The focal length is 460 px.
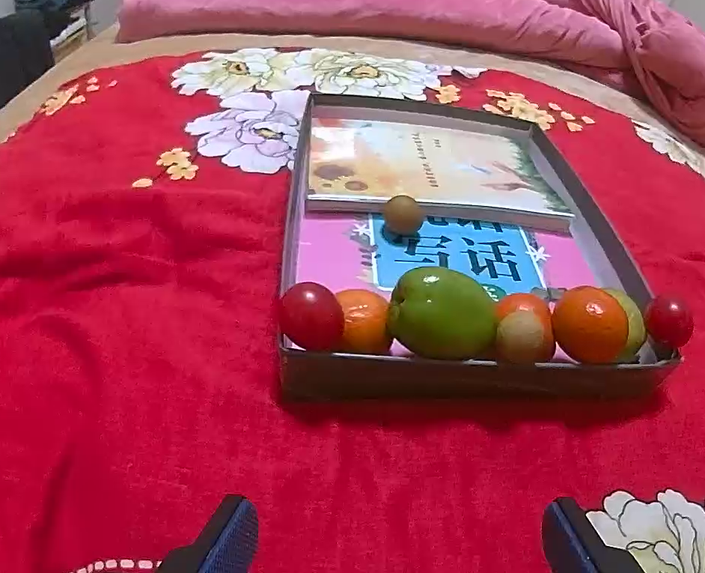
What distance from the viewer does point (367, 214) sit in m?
0.321

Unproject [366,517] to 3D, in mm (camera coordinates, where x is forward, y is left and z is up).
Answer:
(178, -4, -97)

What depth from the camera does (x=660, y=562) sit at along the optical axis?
0.160 meters

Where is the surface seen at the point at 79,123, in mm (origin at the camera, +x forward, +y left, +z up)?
(402, 284, 183)

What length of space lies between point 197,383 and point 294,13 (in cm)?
66.6

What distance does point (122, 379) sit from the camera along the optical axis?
213 mm

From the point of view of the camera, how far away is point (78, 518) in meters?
0.165

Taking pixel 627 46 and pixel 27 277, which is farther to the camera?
pixel 627 46

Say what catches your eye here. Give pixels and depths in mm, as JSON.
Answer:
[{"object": "shallow grey rectangular cardboard tray", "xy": [474, 381], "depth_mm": 213}, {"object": "red flowered blanket", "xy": [78, 317], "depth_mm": 244}, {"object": "pink-covered book", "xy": [452, 254], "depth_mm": 298}, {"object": "small brown round fruit", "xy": [403, 214], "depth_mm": 295}, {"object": "yellow-green picture book", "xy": [437, 168], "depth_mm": 365}, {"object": "large green mango", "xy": [442, 314], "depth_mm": 192}]

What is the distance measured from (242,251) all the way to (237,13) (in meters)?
0.587

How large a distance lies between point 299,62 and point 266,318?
391 millimetres

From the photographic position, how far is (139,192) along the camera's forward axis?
1.005ft

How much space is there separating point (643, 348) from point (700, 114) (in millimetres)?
605

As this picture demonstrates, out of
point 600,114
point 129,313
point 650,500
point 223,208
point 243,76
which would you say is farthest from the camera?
point 600,114

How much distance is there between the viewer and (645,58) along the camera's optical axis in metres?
0.609

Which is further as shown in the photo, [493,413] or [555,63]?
[555,63]

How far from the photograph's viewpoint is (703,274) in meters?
0.321

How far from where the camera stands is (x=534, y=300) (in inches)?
8.76
